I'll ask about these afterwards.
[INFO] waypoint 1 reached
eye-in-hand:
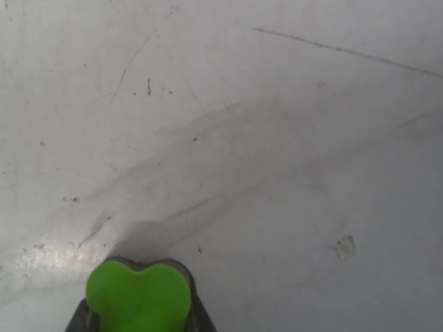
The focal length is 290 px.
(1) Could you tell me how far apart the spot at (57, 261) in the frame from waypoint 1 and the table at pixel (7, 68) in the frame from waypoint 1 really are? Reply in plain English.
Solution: It comes to 7.2 cm.
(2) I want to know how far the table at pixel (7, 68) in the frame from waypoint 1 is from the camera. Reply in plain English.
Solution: Looks like 9.1 cm.
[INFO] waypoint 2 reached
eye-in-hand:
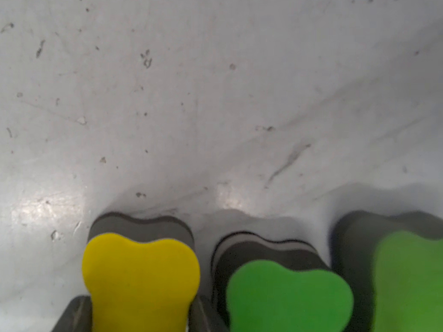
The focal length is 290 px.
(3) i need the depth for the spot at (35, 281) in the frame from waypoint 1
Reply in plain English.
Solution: The camera is 9.9 cm from the spot at (35, 281) in the frame from waypoint 1.
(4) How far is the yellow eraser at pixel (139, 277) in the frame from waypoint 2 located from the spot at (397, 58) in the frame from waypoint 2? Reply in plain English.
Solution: About 10.4 cm apart.
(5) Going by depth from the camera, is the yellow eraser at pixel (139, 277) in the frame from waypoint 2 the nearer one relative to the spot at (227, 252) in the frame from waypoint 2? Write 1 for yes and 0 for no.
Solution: 1
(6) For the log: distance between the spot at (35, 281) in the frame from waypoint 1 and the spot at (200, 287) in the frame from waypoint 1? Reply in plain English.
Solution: Close to 6.3 cm.
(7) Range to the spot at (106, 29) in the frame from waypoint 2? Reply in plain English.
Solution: It's roughly 8.5 cm from the lens.
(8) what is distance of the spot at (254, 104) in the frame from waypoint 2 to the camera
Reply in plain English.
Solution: Its depth is about 10.3 cm.
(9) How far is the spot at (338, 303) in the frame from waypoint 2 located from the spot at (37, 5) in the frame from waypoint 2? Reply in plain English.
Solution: Straight line: 12.8 cm.
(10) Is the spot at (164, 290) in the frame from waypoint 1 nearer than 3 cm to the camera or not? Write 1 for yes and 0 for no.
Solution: 0
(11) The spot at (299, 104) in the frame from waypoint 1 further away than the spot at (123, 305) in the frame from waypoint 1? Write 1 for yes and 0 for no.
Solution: 1
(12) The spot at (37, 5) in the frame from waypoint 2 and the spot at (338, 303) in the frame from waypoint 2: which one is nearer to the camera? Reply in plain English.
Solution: The spot at (37, 5) in the frame from waypoint 2 is nearer the lens.
